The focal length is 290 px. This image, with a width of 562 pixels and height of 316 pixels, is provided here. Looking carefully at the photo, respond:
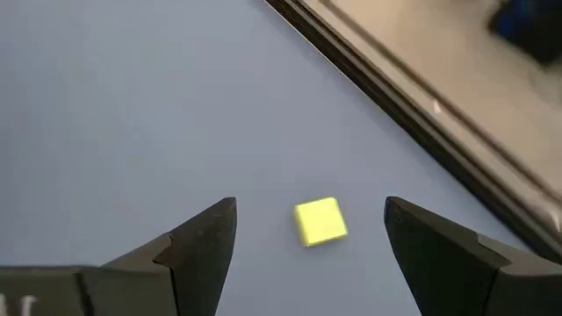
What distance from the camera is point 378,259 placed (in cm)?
21.7

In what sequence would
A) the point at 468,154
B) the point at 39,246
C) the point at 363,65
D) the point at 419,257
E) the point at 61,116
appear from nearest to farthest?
the point at 419,257
the point at 39,246
the point at 61,116
the point at 468,154
the point at 363,65

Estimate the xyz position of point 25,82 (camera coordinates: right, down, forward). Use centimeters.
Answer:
(-22.1, -6.6, 24.1)

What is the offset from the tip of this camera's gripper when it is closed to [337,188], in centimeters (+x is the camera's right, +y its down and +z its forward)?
(3.6, 0.5, 13.0)

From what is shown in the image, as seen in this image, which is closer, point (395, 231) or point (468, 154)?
point (395, 231)

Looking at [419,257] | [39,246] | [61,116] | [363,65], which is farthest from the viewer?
[363,65]

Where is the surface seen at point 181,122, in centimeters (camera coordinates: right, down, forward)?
(-8.8, -3.3, 24.6)

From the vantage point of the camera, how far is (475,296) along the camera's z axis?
0.204 ft

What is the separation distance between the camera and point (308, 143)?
0.836 ft

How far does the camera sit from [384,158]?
0.259 meters

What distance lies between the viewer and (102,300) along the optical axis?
0.039m

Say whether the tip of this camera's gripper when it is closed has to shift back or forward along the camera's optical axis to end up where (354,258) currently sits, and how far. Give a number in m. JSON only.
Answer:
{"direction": "forward", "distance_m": 0.106}

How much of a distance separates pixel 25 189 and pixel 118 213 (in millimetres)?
70

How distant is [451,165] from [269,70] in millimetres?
195

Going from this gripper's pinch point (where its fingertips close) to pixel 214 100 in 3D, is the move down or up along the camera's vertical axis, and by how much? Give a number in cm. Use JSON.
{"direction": "up", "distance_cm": 7.3}

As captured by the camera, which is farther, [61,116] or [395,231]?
[61,116]

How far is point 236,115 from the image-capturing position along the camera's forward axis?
257 millimetres

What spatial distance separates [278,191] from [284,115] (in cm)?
7.5

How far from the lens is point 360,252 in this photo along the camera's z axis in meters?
0.218

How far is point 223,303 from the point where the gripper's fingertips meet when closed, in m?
0.123

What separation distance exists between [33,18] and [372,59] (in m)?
0.339

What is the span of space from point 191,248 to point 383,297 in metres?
0.186

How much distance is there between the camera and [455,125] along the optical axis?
0.273m

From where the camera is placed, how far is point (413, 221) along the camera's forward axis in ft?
0.281

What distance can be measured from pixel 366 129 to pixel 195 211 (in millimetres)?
171

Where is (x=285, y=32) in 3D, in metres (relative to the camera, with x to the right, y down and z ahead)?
(0.004, -0.142, 0.314)

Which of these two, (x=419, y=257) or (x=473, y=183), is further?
(x=473, y=183)
